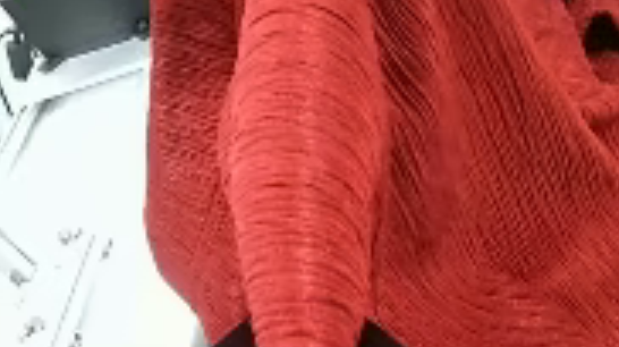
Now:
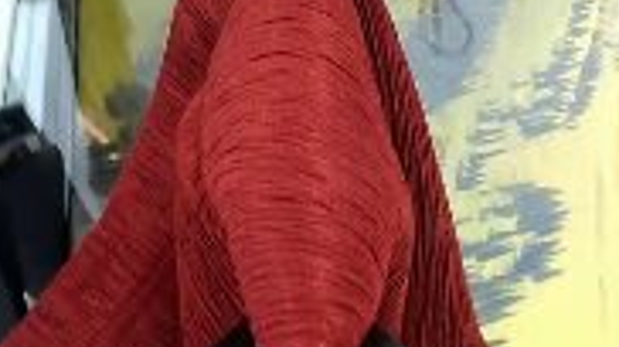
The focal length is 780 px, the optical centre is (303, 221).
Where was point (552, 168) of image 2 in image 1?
out of view
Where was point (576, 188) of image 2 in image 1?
out of view
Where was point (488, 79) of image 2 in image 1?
out of view
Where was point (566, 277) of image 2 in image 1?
out of view
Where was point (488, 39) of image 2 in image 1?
out of view
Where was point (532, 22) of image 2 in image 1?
out of view
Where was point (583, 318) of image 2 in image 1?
out of view
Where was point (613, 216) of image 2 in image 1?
out of view
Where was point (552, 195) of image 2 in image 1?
out of view
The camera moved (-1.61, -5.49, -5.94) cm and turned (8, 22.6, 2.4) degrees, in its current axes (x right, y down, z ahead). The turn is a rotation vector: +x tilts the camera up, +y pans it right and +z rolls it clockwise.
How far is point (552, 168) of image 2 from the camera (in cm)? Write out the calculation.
Same point in image 1: out of view, so can't triangulate
Estimated depth ≈ 61.9 cm
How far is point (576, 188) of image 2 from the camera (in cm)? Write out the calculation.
Same point in image 1: out of view, so can't triangulate
Estimated depth ≈ 59.3 cm
